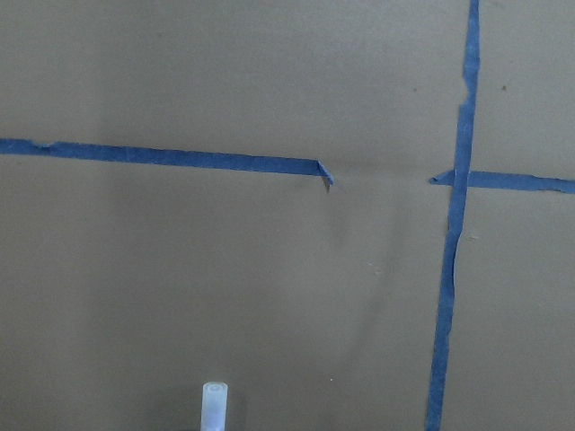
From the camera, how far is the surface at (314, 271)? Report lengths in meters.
I'd say 0.269 m.
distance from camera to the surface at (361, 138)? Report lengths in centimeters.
The depth is 26.3 cm.
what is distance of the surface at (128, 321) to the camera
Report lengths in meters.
Approximately 0.272 m.
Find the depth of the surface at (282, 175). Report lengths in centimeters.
Estimated at 26.5 cm.
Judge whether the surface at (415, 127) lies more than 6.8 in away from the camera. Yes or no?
Yes
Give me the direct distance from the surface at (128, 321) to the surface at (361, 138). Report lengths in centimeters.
My estimate is 19.2 cm.
